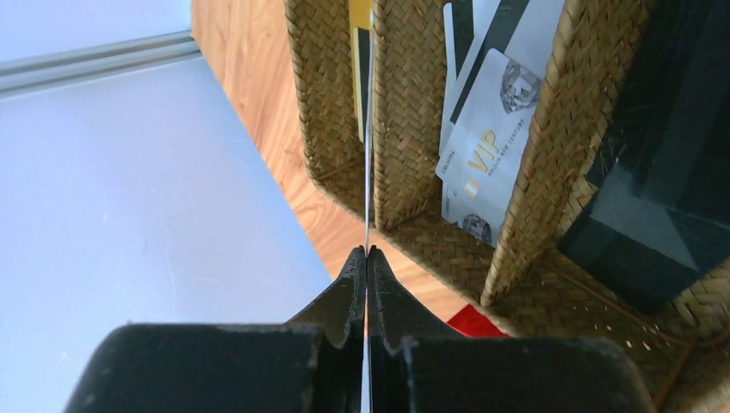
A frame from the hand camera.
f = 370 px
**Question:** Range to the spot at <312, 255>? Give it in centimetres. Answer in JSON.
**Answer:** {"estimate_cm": 57.6}

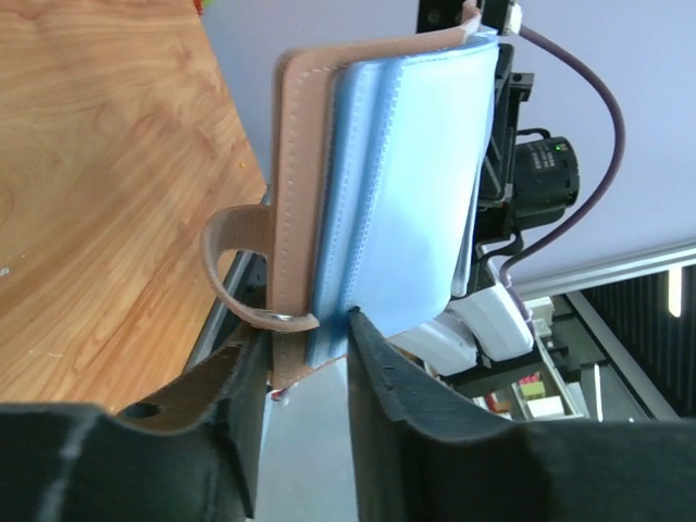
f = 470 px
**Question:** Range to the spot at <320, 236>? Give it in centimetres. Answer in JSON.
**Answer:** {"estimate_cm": 11.9}

